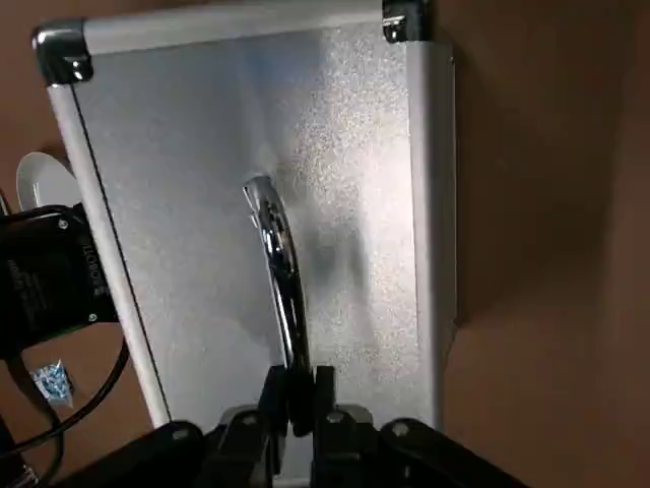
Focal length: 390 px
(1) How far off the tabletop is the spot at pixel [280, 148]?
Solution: 18.0 centimeters
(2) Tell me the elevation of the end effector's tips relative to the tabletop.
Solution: 21.5 centimeters
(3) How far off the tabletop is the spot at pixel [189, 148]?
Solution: 19.9 centimeters
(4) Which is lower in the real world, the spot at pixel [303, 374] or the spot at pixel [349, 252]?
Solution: the spot at pixel [349, 252]
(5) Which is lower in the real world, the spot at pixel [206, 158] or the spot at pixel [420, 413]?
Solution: the spot at pixel [420, 413]
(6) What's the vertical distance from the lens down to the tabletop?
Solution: 32.1 centimeters
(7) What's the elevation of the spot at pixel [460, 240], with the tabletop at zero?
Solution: 0.0 centimeters
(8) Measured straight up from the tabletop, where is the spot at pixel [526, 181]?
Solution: 0.0 centimeters
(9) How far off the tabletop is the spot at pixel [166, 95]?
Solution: 20.5 centimeters
